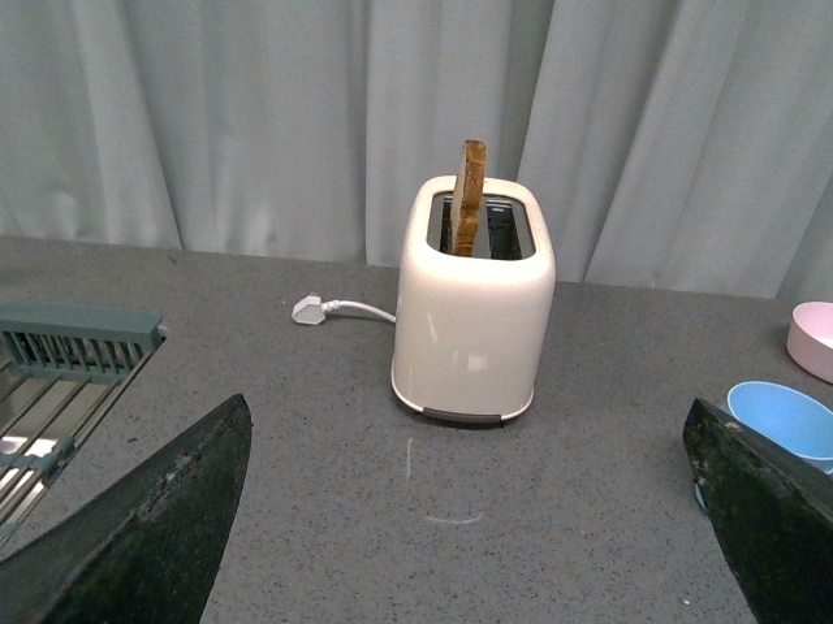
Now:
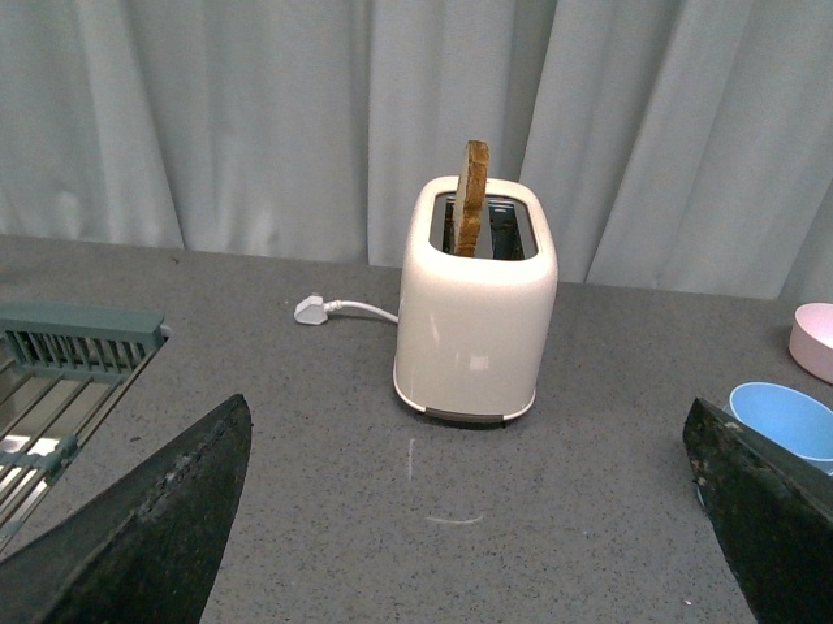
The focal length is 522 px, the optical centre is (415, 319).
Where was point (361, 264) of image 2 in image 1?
[359, 264]
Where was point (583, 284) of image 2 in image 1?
[581, 283]
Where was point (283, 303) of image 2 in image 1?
[280, 303]
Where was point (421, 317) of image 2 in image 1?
[418, 317]
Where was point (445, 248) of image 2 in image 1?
[443, 248]
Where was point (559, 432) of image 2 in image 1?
[557, 431]
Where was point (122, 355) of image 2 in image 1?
[120, 356]
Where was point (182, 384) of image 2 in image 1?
[180, 384]
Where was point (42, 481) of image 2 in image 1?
[39, 482]
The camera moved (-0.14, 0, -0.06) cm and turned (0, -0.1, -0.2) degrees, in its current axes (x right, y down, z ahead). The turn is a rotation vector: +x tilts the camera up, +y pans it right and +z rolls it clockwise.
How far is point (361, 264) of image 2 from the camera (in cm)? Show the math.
Match in image 1: (359, 264)
Lens distortion: small
Corrected for the turn = (359, 264) rotated by (0, 0.1, 0.2) degrees = (360, 264)
Shift in x = 360 - 361 = -1 px, too small to triangulate
Estimated depth: about 73.6 cm
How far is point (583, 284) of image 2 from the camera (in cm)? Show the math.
Match in image 1: (581, 283)
Lens distortion: small
Corrected for the turn = (581, 283) rotated by (0, 0.1, 0.2) degrees = (582, 284)
Shift in x = 582 - 583 = -1 px, too small to triangulate
Estimated depth: about 72.3 cm
